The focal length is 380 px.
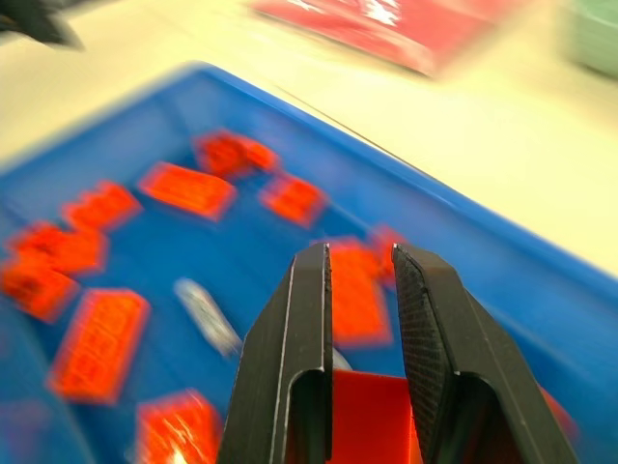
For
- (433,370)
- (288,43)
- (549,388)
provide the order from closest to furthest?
(433,370)
(549,388)
(288,43)

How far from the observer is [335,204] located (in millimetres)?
257

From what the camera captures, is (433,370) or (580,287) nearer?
(433,370)

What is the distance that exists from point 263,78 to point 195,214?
0.625ft

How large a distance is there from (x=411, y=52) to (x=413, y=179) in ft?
0.658

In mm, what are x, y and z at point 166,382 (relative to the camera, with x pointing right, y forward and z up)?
(-76, 208, -83)

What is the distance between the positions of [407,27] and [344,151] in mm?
214

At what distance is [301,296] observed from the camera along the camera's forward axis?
0.232 feet

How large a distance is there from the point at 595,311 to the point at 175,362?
21.7cm

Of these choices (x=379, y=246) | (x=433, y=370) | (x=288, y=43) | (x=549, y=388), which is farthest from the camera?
(x=288, y=43)

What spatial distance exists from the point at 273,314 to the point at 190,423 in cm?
14.5

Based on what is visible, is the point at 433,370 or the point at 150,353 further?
the point at 150,353

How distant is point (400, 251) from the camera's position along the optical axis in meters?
0.090

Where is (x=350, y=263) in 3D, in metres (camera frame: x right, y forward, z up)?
(0.027, 0.225, -0.019)

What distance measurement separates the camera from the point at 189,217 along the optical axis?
0.933ft

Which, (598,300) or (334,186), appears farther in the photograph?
(334,186)

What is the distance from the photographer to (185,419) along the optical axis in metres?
0.183

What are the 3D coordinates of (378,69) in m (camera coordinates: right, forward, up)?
(0.075, 0.386, 0.165)

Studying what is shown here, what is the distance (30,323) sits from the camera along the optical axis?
0.239 m

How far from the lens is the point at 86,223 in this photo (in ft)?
0.938

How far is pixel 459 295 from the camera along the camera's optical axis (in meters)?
0.070

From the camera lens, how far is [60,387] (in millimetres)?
205

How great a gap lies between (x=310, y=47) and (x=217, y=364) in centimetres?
36.1
